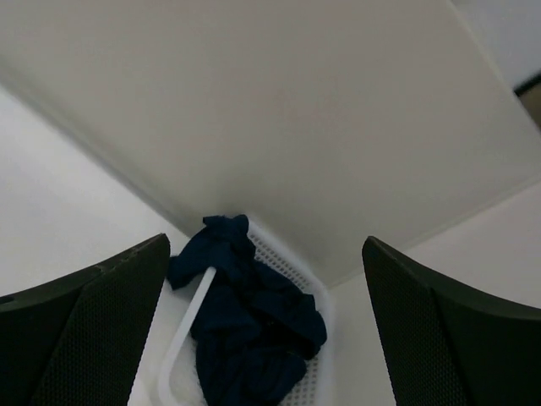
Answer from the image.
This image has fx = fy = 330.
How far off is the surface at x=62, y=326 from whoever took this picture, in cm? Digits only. 7.7
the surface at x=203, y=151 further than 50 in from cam No.
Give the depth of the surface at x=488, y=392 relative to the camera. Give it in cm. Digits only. 6.4
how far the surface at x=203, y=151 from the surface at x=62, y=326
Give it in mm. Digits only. 506
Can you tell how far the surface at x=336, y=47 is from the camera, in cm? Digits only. 43.7
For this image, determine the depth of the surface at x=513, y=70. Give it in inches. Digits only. 18.6
